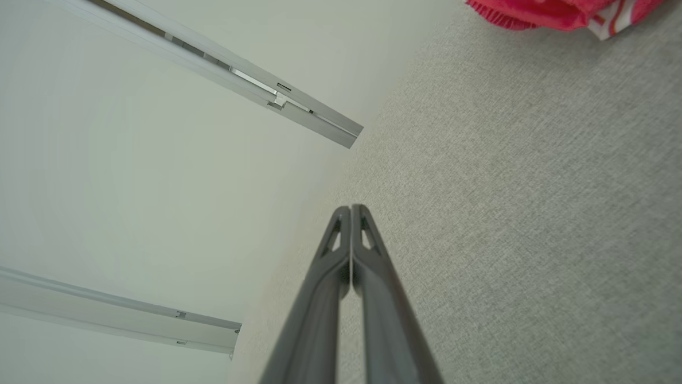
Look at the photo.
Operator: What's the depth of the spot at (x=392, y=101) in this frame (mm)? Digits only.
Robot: 370
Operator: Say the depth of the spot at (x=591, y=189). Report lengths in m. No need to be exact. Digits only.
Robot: 0.13
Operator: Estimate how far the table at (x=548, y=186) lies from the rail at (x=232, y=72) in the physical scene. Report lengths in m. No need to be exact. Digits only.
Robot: 0.68
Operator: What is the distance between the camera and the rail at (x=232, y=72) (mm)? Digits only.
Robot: 656
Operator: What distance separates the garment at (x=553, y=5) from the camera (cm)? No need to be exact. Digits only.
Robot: 15
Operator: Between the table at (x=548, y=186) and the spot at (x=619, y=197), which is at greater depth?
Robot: table at (x=548, y=186)
